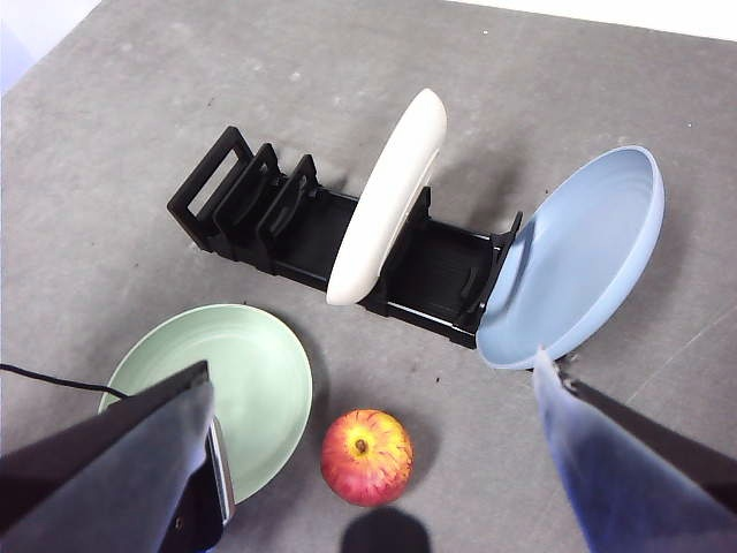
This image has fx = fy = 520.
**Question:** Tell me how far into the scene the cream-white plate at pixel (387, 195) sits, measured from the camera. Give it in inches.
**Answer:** approximately 14.0 in

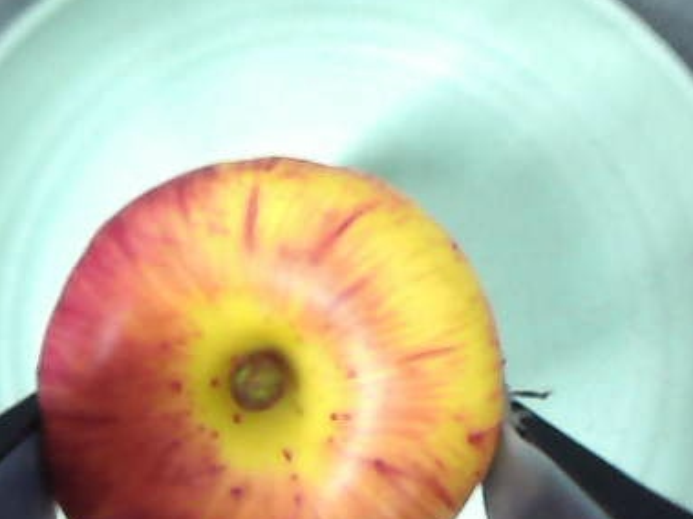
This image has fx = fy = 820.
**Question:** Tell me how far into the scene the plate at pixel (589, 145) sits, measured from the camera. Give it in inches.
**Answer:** approximately 7.7 in

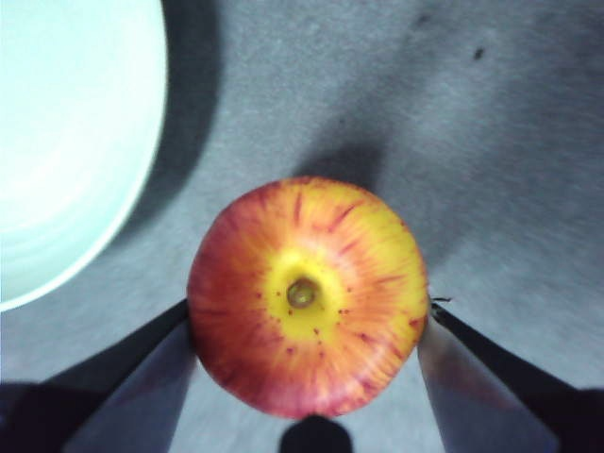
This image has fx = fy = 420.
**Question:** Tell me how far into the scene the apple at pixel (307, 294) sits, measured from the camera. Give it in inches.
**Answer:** approximately 4.4 in

